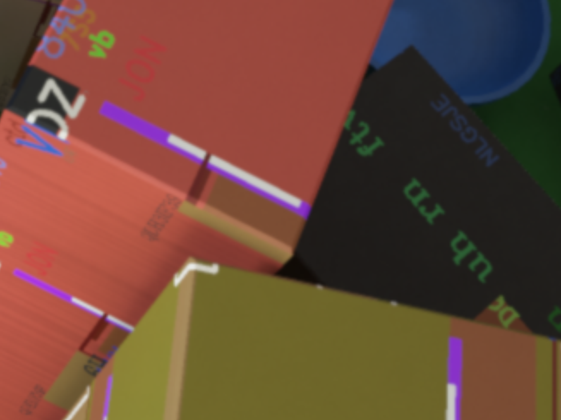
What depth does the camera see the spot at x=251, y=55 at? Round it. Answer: 0.30 metres, roughly.
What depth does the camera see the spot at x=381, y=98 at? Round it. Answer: 0.59 metres, roughly.
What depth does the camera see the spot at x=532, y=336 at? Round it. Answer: 0.29 metres, roughly.
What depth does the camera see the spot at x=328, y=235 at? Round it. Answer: 0.56 metres, roughly.
